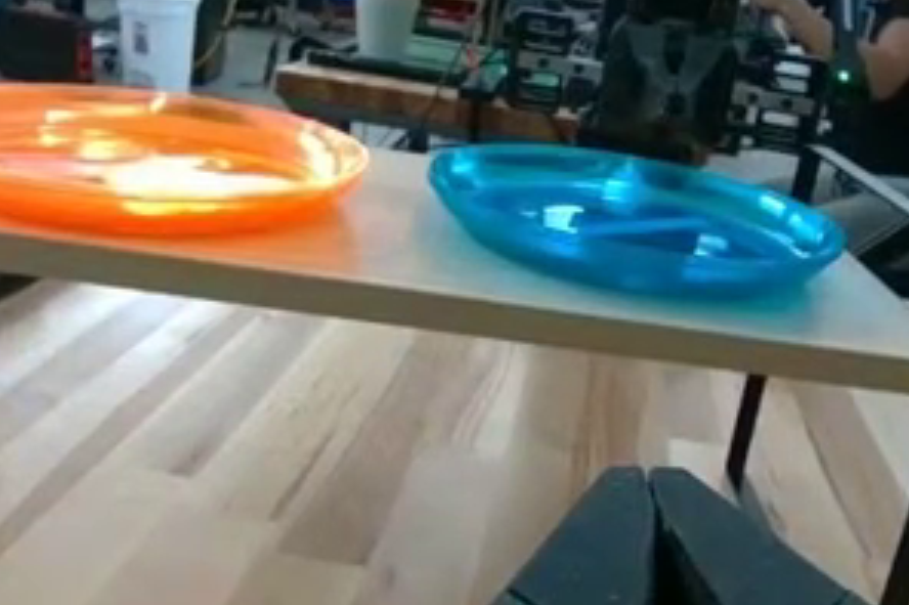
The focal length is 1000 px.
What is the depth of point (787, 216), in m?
0.397
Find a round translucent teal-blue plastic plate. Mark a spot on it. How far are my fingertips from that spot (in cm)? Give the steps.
Where the fingertips would meet: at (657, 513), depth ~ 11.0 cm
Round translucent teal-blue plastic plate: at (637, 198), depth ~ 42.7 cm
Forward = object depth - fingertip depth = 42.7 - 11.0 = 31.7 cm
Right of the fingertips ~ 2.1 cm
Down from the fingertips ~ -8.0 cm
Distance = sqrt(forward**2 + right**2 + down**2) = sqrt(31.7**2 + 2.1**2 + (-8.0)**2) = 32.8 cm
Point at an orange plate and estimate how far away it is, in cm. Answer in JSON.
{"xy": [201, 142], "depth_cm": 40.8}
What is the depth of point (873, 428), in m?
0.667
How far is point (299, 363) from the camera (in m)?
0.615
